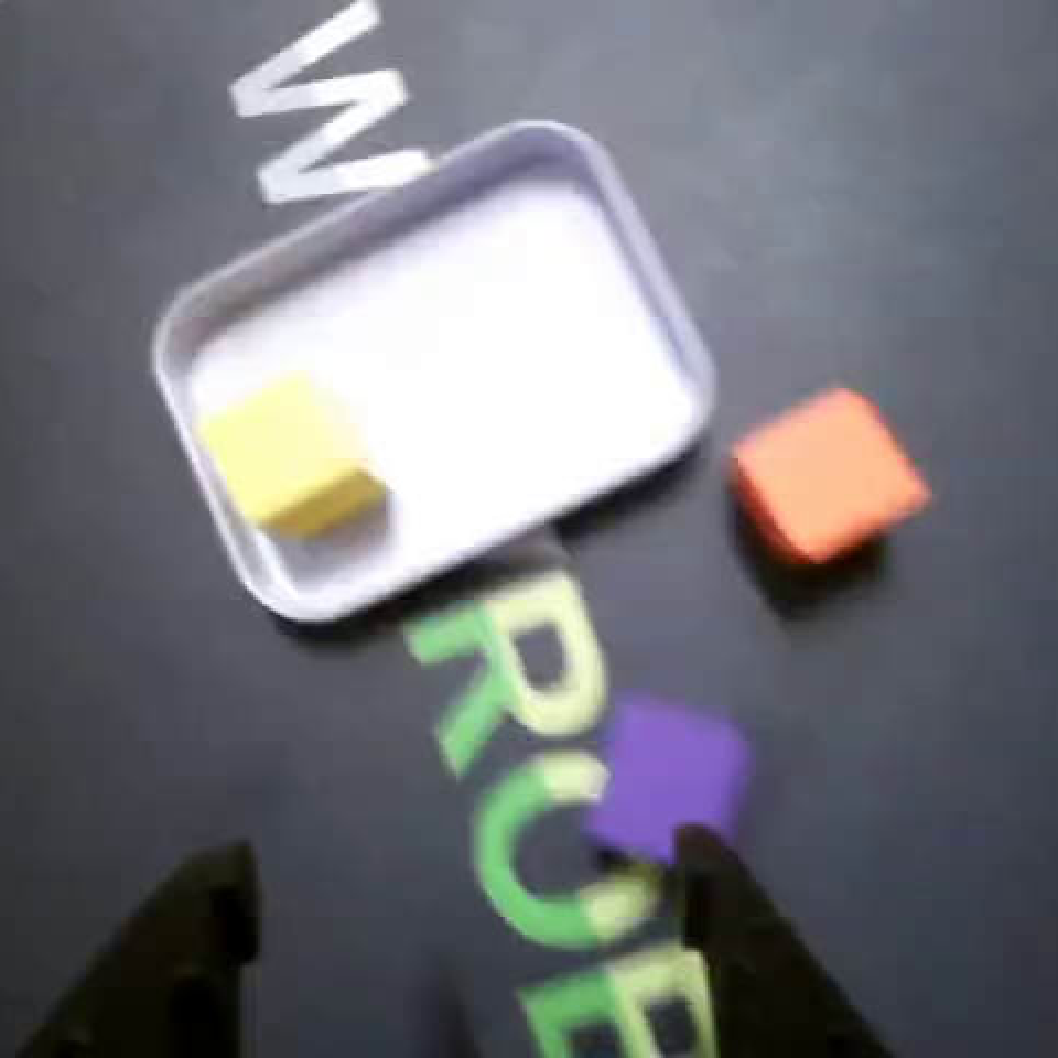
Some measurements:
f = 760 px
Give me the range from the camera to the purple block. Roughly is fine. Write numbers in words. sixteen centimetres
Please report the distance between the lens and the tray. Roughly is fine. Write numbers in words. eighteen centimetres
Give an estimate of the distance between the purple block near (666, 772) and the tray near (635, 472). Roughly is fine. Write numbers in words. seven centimetres
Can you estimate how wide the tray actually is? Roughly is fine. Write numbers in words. twelve centimetres
